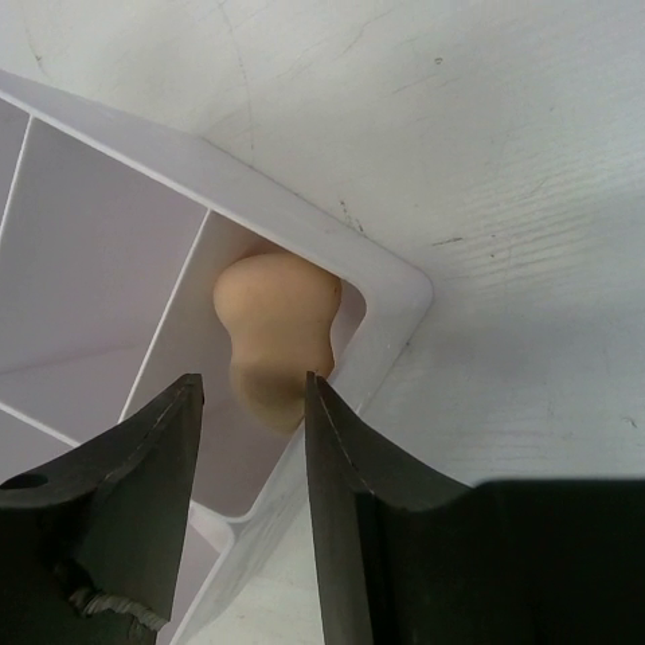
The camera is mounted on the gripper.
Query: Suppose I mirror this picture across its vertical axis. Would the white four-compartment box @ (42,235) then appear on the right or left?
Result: right
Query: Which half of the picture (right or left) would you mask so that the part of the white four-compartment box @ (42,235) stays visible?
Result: right
